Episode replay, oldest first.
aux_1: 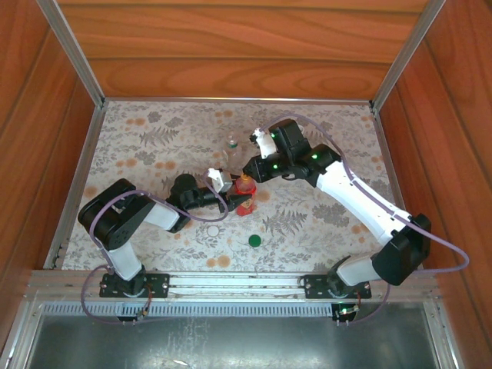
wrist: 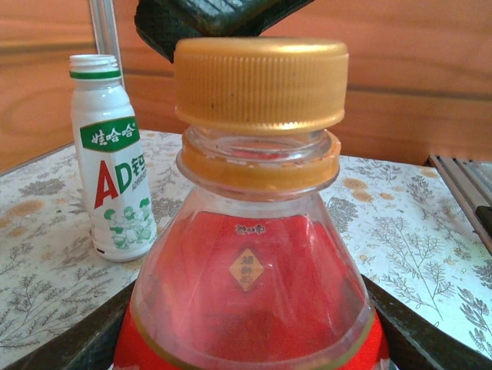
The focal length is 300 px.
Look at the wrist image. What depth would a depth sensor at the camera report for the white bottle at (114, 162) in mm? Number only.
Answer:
266
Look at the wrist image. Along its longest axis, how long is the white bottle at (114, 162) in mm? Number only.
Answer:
198
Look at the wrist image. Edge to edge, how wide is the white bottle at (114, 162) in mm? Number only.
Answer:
56
